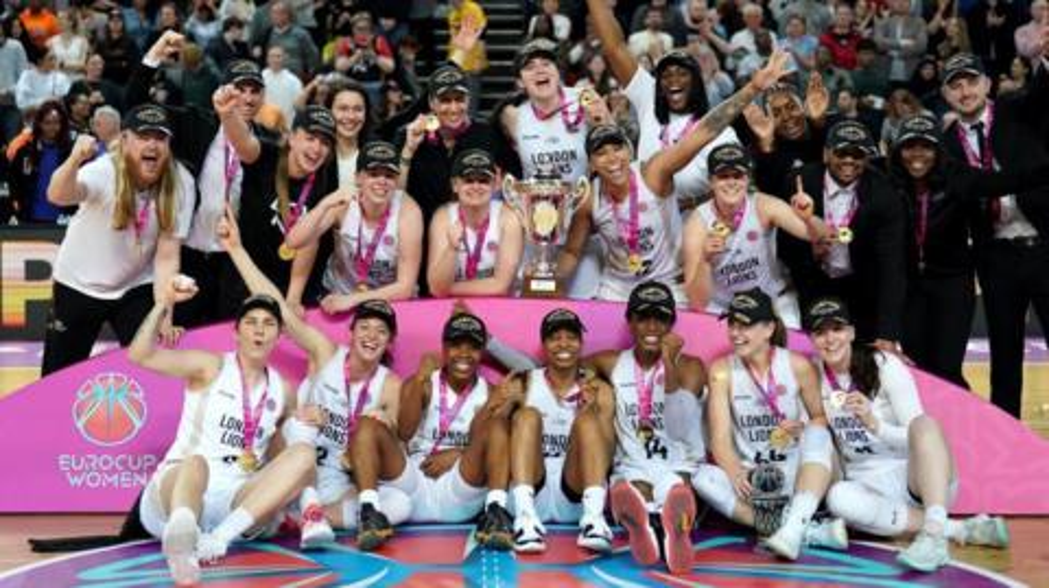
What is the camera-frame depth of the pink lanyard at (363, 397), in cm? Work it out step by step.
Edge pixels: (369, 374), (350, 437)
Actual span across the line of sight ~ 28.9 cm
Span in pixels = sqrt((369 - 350)**2 + (437 - 374)**2) = 66 px
Focal length ~ 2000 px
Distance = focal length * actual span / span in pixels = 2000 * 28.9 / 66 = 875.8 cm
